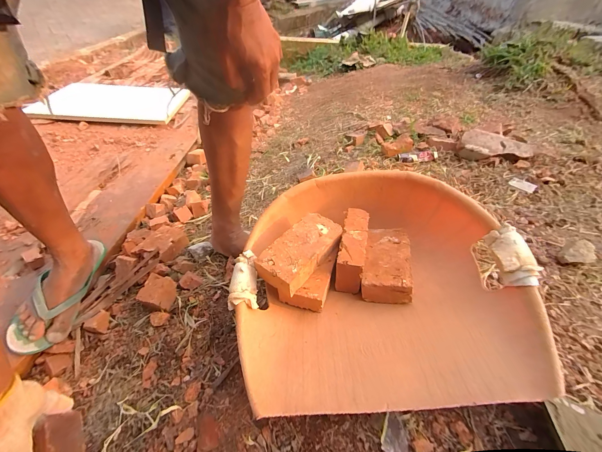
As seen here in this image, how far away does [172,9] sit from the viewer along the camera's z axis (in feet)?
1.137

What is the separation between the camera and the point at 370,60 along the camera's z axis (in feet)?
4.949

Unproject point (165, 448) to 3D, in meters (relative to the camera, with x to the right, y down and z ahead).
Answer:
(-0.201, 0.330, 0.386)

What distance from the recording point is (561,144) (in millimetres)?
779

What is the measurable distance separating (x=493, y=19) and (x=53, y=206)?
8.635ft

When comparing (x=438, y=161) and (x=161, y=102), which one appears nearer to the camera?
(x=438, y=161)

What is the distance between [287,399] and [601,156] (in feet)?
3.414

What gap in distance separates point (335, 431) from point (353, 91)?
1.276 m

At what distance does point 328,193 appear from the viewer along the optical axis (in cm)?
54.7

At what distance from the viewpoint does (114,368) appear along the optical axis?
49.2 cm

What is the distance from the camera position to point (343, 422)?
13.91 inches

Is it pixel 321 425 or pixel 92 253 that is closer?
pixel 321 425

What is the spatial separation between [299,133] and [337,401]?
93.3 centimetres

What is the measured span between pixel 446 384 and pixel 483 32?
2372 mm

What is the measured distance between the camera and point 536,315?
0.338 meters

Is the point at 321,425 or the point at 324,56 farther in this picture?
the point at 324,56

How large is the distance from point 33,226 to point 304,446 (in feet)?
1.932

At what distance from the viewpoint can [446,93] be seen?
1.081 m

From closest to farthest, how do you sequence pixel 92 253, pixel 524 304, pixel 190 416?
pixel 524 304 → pixel 190 416 → pixel 92 253

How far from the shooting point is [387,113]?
3.302ft

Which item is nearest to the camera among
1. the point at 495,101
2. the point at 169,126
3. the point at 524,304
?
the point at 524,304

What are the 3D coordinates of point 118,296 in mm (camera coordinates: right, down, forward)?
(-422, 162, 603)

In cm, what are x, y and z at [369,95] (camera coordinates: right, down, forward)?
(30.4, -57.5, 115.2)
